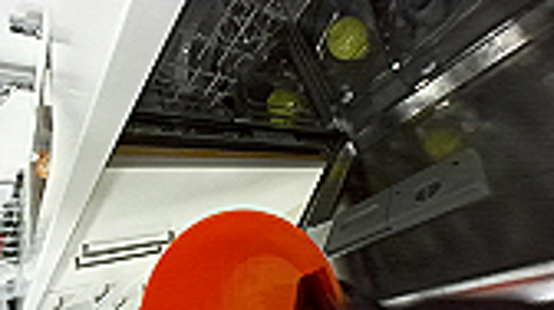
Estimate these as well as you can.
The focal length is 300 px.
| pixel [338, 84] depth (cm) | 87.0 |
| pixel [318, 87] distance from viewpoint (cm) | 85.1 |
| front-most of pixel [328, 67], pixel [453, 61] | pixel [453, 61] |
